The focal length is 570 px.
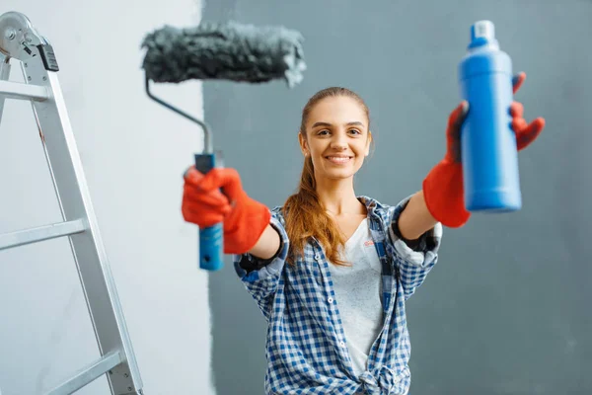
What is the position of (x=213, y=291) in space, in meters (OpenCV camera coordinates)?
(-0.28, 0.32, 1.93)

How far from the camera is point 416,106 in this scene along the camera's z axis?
191 cm

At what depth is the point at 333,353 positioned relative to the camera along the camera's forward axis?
3.95 ft

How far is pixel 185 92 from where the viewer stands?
1.88 m

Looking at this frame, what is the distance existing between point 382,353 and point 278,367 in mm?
224

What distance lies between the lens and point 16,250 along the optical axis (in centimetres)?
157

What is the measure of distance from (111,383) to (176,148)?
0.81 m

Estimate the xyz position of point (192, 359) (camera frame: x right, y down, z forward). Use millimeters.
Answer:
(-346, 544, 1909)

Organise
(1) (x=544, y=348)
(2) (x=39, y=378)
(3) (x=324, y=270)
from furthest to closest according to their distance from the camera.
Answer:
(1) (x=544, y=348), (2) (x=39, y=378), (3) (x=324, y=270)

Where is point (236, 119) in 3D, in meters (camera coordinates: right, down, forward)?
(-0.20, -0.26, 1.94)

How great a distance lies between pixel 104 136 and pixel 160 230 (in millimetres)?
343

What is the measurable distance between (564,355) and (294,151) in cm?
112

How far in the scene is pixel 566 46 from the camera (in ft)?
6.07

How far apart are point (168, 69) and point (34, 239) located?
0.52 m

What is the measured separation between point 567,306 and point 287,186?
1.01 meters

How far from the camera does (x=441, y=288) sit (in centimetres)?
192

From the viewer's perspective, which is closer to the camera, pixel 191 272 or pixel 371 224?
pixel 371 224

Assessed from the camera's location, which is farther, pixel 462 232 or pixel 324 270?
pixel 462 232

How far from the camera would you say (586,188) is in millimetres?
1850

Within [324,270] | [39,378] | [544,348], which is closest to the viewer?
[324,270]

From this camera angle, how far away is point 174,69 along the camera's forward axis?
86 cm

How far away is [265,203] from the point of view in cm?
195
